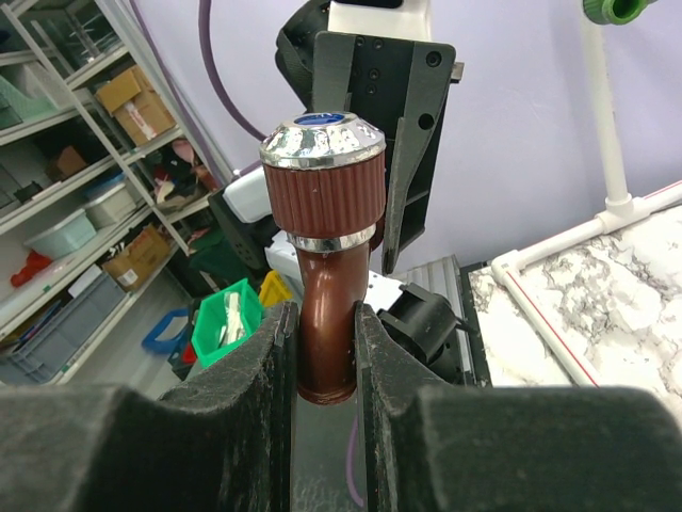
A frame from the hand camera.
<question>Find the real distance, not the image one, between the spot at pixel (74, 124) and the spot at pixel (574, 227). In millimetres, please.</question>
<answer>~2589 mm</answer>
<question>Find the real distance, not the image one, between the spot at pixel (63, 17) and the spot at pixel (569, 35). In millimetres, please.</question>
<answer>~2583 mm</answer>
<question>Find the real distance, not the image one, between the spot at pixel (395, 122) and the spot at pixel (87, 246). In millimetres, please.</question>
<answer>~2312 mm</answer>
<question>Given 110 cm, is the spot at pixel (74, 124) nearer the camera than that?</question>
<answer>no</answer>
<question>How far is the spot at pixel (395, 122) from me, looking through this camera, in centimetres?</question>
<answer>~23.0 cm</answer>
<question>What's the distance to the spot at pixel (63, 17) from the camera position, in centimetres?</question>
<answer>~216.9 cm</answer>
